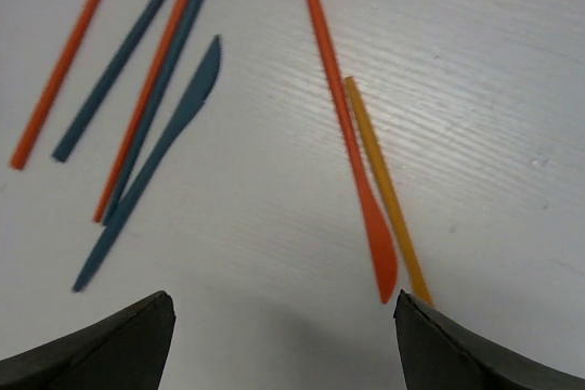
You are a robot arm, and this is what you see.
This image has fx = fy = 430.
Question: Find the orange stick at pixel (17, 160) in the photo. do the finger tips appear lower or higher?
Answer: Lower

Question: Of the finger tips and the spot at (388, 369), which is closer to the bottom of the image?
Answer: The spot at (388, 369)

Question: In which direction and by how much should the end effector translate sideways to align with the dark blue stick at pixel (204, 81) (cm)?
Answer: 5.2 cm left

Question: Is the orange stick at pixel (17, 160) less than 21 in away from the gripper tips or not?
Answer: Yes

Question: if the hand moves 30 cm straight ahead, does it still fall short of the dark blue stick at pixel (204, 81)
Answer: No

